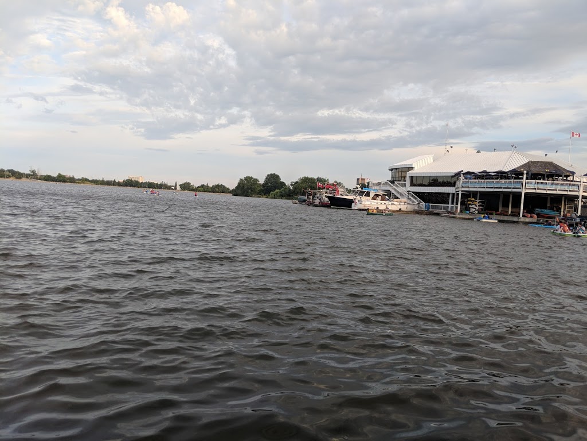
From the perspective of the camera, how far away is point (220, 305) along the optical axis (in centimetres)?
922

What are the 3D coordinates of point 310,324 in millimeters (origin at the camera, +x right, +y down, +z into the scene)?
(355, 2186, 8227)

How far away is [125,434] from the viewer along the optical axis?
13.9 feet

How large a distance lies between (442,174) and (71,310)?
75.7 metres

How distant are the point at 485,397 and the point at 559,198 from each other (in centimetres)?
7281

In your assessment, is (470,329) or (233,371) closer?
(233,371)

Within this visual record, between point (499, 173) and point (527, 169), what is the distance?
398 cm

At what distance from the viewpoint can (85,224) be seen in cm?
2616

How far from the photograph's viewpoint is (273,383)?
5586 millimetres

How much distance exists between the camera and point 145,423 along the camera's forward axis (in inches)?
176

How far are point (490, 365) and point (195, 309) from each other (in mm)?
6014

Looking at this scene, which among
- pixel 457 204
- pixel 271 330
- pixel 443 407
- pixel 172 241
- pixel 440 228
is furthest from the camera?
pixel 457 204

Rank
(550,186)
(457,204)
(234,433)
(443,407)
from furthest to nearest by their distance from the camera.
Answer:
(457,204) > (550,186) > (443,407) > (234,433)

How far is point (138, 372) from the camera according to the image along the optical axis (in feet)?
18.7

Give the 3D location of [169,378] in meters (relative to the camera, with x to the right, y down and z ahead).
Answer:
(-1.77, 2.26, 5.59)

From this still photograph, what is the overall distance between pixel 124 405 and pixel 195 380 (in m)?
1.01

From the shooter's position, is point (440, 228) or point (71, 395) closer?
point (71, 395)

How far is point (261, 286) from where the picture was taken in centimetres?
1140

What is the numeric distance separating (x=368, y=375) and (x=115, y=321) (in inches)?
197

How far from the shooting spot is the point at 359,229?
34250 mm

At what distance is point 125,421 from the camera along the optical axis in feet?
14.7

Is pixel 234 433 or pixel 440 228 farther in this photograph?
pixel 440 228

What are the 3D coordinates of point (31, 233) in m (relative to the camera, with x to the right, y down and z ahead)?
(-13.39, 0.66, 20.03)
